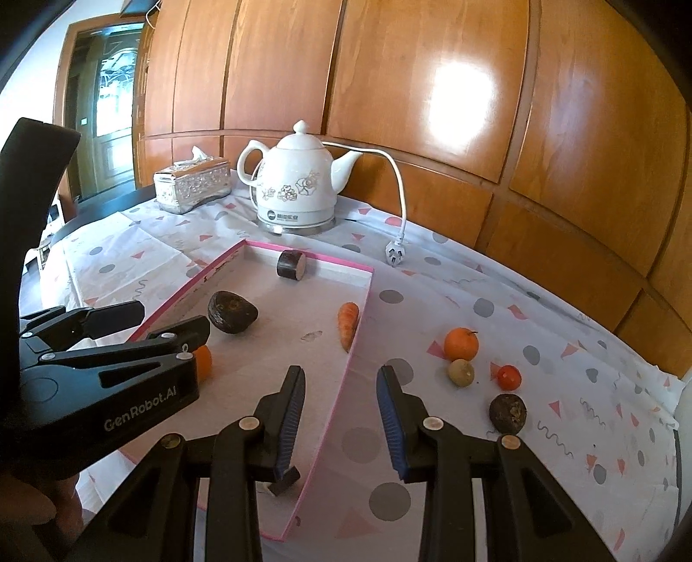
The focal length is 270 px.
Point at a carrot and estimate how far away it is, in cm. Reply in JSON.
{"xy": [347, 319], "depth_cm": 26.2}
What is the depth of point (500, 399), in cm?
20.8
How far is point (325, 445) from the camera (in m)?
0.17
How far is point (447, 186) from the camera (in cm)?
42.1
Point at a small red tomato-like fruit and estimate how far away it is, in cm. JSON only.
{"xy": [508, 375], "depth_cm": 23.3}
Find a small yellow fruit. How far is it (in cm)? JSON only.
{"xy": [459, 371], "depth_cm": 22.9}
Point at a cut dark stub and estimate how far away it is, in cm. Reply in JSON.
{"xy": [292, 262], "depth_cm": 30.5}
